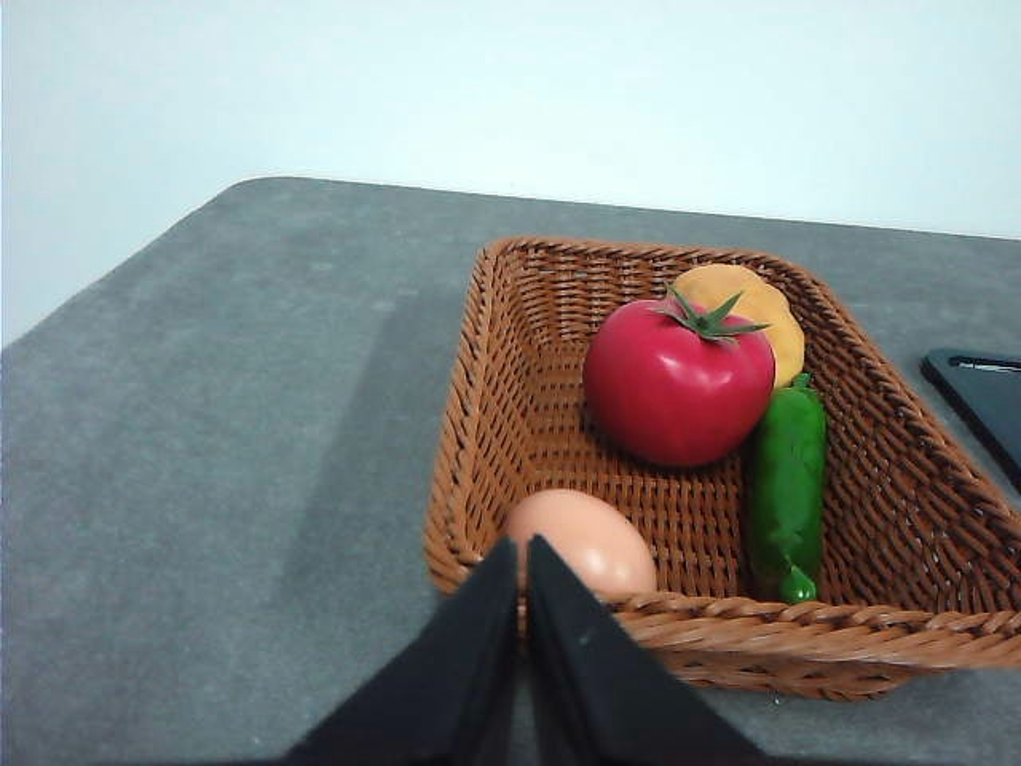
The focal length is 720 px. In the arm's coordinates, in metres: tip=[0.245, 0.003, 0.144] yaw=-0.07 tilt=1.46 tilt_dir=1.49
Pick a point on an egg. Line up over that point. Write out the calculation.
Egg: pixel (583, 540)
Spot straight below the gripper: below the image
Error right in the image ≈ 0.024 m
Error up in the image ≈ 0.092 m
Image right, in the arm's axes = (cos(yaw), sin(yaw)) = (cos(-0.07), sin(-0.07)) = (0.998, -0.070)
Image up, in the arm's axes = (-sin(yaw), cos(yaw)) = (0.070, 0.998)
Move = error right * image right + error up * image up = 0.024 * (0.998, -0.070) + 0.092 * (0.070, 0.998) = (0.030, 0.090) m
Goal = tip + move = (0.245, 0.003) + (0.030, 0.090) = (0.275, 0.093) m
Length of the move = sqrt(0.030^2 + 0.090^2) = 0.095 m
Lined up before moving (within 0.02 m)? 0.095 >= 0.02, so no
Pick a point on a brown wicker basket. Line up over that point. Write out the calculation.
Brown wicker basket: pixel (479, 401)
Spot straight below the gripper: below the image
Error right in the image ≈ -0.014 m
Error up in the image ≈ 0.152 m
Image right, in the arm's axes = (cos(yaw), sin(yaw)) = (cos(-0.07), sin(-0.07)) = (0.998, -0.070)
Image up, in the arm's axes = (-sin(yaw), cos(yaw)) = (0.070, 0.998)
Move = error right * image right + error up * image up = -0.014 * (0.998, -0.070) + 0.152 * (0.070, 0.998) = (-0.003, 0.153) m
Goal = tip + move = (0.245, 0.003) + (-0.003, 0.153) = (0.242, 0.156) m
Length of the move = sqrt((-0.003)^2 + 0.153^2) = 0.153 m
Lined up before moving (within 0.02 m)? 0.153 >= 0.02, so no
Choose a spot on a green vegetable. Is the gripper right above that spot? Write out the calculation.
Green vegetable: pixel (788, 479)
Spot straight below the gripper: below the image
Error right in the image ≈ 0.113 m
Error up in the image ≈ 0.148 m
Image right, in the arm's axes = (cos(yaw), sin(yaw)) = (cos(-0.07), sin(-0.07)) = (0.998, -0.070)
Image up, in the arm's axes = (-sin(yaw), cos(yaw)) = (0.070, 0.998)
Move = error right * image right + error up * image up = 0.113 * (0.998, -0.070) + 0.148 * (0.070, 0.998) = (0.123, 0.140) m
Goal = tip + move = (0.245, 0.003) + (0.123, 0.140) = (0.368, 0.143) m
Length of the move = sqrt(0.123^2 + 0.140^2) = 0.186 m
Lined up (within 0.02 m)? 0.186 >= 0.02, so no
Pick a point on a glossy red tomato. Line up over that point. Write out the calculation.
Glossy red tomato: pixel (680, 383)
Spot straight below the gripper: below the image
Error right in the image ≈ 0.068 m
Error up in the image ≈ 0.166 m
Image right, in the arm's axes = (cos(yaw), sin(yaw)) = (cos(-0.07), sin(-0.07)) = (0.998, -0.070)
Image up, in the arm's axes = (-sin(yaw), cos(yaw)) = (0.070, 0.998)
Move = error right * image right + error up * image up = 0.068 * (0.998, -0.070) + 0.166 * (0.070, 0.998) = (0.079, 0.161) m
Goal = tip + move = (0.245, 0.003) + (0.079, 0.161) = (0.324, 0.164) m
Length of the move = sqrt(0.079^2 + 0.161^2) = 0.179 m
Lined up before moving (within 0.02 m)? 0.179 >= 0.02, so no
